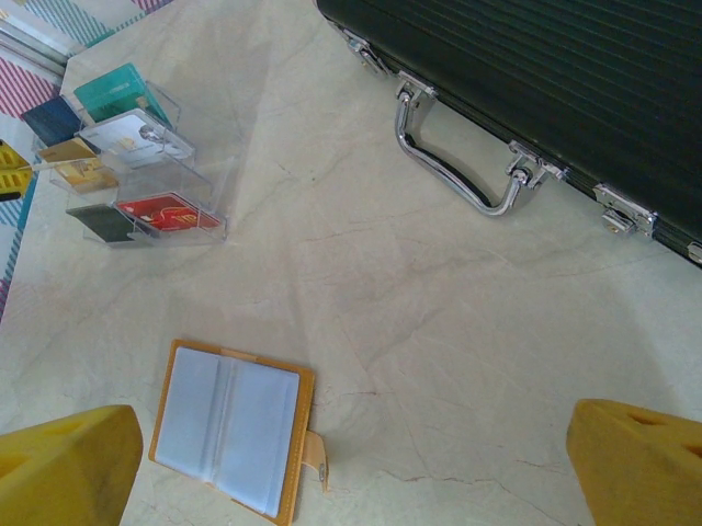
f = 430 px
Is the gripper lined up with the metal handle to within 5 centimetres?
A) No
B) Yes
A
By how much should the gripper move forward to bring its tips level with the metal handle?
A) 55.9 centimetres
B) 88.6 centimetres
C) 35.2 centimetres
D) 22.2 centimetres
D
